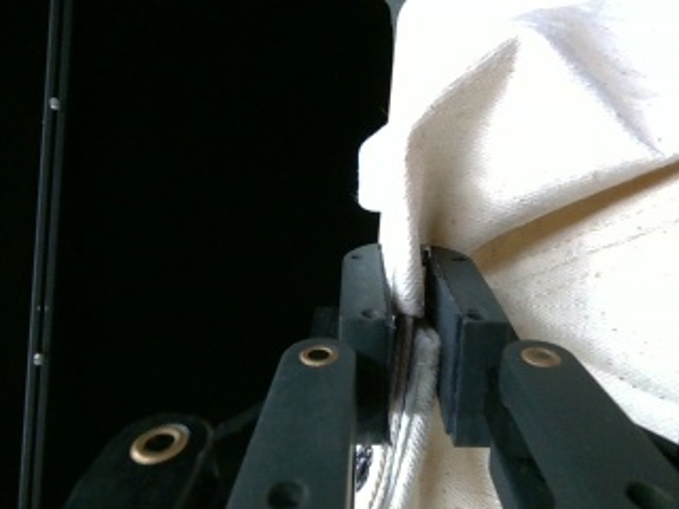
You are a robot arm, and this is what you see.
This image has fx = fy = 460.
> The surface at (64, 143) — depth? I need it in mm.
1030 mm.
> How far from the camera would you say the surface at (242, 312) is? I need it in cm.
126.4 cm.
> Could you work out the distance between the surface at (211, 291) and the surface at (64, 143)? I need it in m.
0.469 m.
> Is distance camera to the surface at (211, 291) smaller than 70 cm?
No.
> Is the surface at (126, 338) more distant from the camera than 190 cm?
No.
